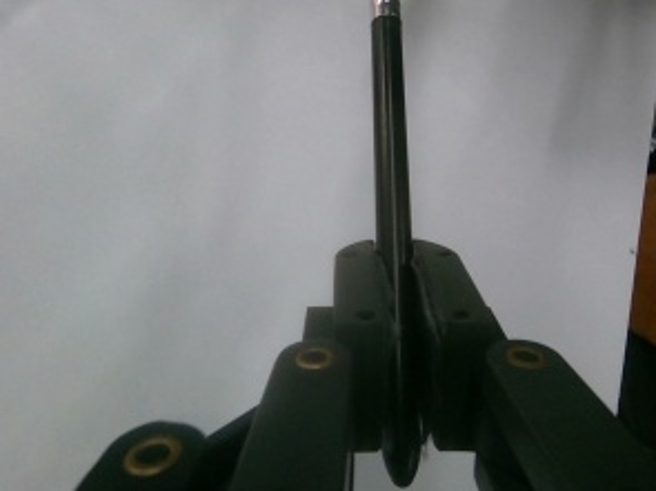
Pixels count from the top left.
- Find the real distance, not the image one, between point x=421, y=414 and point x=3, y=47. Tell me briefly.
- 8.5 inches or so.
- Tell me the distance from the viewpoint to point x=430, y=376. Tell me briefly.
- Point x=430, y=376 sits about 3.2 inches away.
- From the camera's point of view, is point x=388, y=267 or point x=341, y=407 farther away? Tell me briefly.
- I'd go with point x=388, y=267.
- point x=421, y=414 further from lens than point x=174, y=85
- No.
